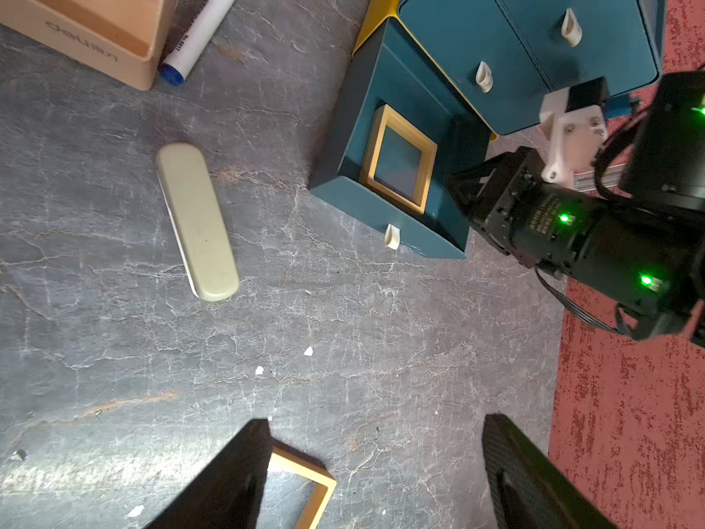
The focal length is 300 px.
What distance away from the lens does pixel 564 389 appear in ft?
2.136

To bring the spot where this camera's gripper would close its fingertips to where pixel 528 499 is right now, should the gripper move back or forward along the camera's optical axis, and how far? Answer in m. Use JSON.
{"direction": "back", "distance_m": 0.028}

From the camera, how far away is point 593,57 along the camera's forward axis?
234mm

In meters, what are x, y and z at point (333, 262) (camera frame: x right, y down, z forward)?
(-0.019, -0.003, 0.318)

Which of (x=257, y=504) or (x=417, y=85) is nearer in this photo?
(x=257, y=504)

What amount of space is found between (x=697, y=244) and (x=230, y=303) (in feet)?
1.026

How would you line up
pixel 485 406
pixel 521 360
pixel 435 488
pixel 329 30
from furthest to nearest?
pixel 521 360 > pixel 485 406 > pixel 435 488 > pixel 329 30

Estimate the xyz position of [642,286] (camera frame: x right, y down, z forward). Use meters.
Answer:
(0.168, 0.012, 0.157)

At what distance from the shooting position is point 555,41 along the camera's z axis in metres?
0.235

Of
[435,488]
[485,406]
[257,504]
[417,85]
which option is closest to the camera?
[257,504]

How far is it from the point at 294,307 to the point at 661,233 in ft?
0.912

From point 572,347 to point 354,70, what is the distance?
728 mm

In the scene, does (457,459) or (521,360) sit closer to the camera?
(457,459)

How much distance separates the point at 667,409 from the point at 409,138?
0.672 meters

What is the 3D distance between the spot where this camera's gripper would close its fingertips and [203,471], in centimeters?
4.8

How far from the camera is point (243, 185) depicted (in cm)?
27.0

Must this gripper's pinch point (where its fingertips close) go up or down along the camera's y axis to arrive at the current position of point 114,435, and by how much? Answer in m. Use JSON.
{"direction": "down", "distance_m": 0.062}

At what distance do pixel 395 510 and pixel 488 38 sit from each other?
0.489 meters

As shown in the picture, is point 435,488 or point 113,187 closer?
point 113,187

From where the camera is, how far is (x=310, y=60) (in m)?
0.305

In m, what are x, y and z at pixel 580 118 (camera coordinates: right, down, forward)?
(0.186, -0.111, 0.225)

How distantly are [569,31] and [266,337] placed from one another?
0.342 m

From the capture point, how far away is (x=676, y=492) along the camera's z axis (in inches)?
18.72

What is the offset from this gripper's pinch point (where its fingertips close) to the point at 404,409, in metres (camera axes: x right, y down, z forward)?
(0.059, 0.122, 0.277)

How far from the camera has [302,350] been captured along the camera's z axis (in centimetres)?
29.9

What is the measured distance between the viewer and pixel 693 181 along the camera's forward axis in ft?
0.436

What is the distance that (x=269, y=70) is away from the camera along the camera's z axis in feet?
0.925
